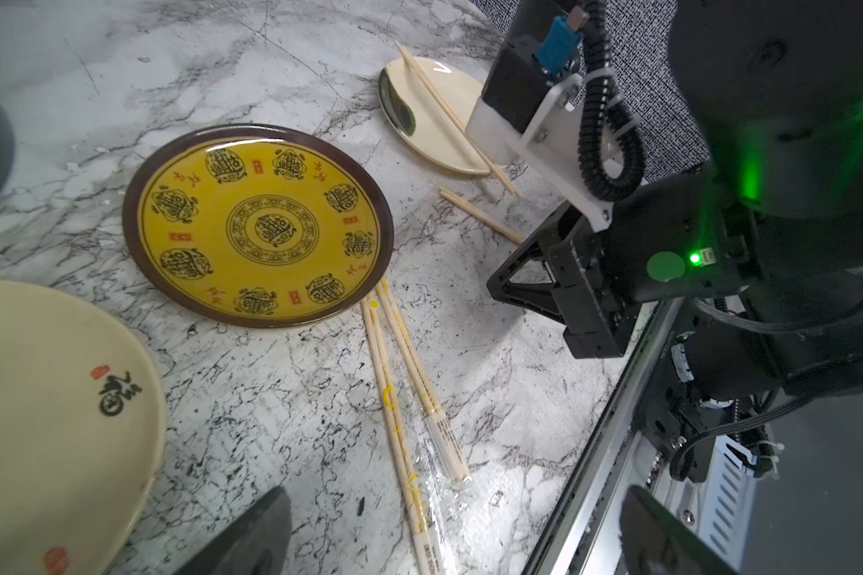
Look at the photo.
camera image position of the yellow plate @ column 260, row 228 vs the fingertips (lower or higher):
Higher.
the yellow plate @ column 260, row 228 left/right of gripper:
Left.
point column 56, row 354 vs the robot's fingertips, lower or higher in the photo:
Higher.
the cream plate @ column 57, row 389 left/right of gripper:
Left.
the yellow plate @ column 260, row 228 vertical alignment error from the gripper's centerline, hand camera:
3.2 cm up.
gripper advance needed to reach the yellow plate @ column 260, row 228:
15.6 cm.
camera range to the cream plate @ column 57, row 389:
15.0 cm.
